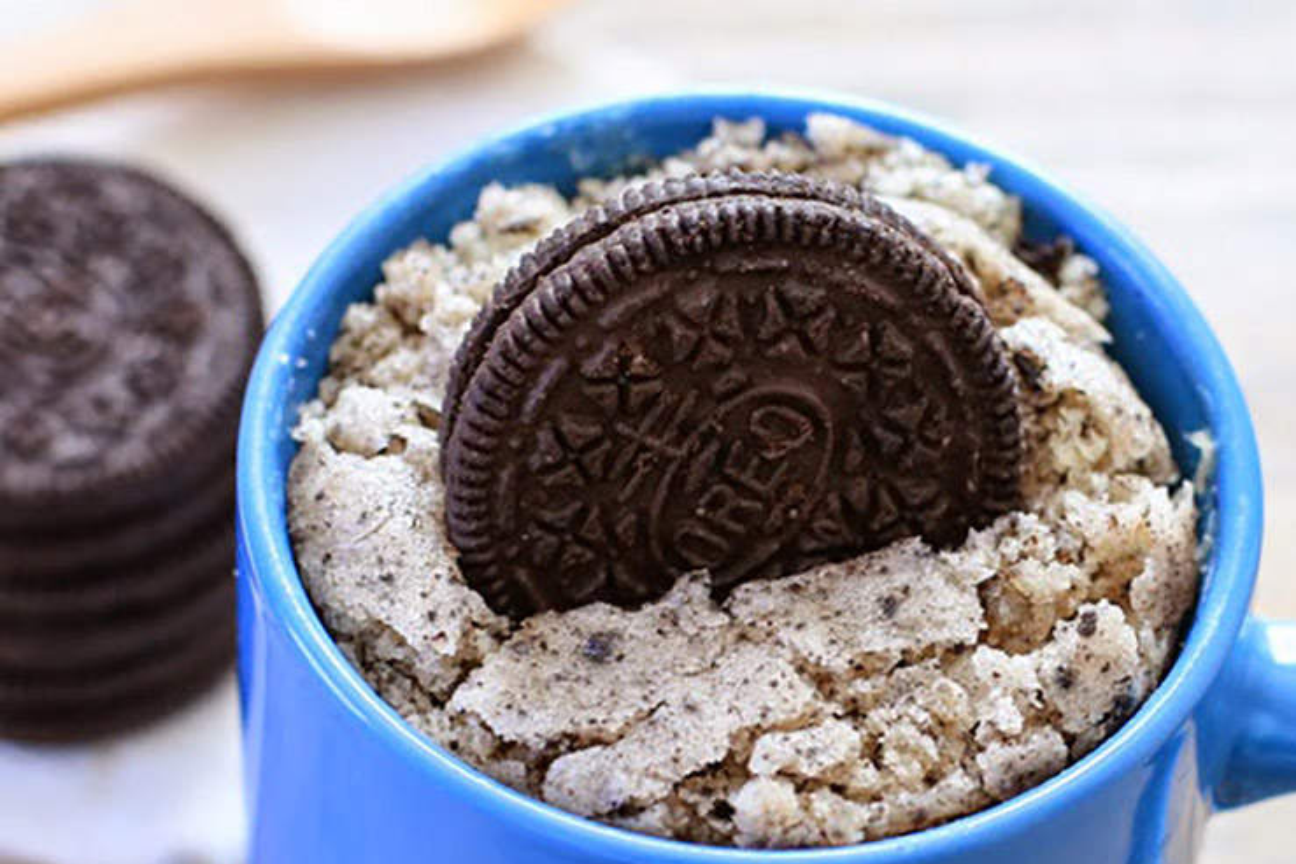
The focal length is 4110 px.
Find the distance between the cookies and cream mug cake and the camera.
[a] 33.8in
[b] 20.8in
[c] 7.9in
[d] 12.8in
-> d
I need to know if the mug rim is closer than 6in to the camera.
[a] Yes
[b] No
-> b
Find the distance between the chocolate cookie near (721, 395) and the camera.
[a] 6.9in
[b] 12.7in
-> b
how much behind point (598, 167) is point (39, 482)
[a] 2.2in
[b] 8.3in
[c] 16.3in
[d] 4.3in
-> a
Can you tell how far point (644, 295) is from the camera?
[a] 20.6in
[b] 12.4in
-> b
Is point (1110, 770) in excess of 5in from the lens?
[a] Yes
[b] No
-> a
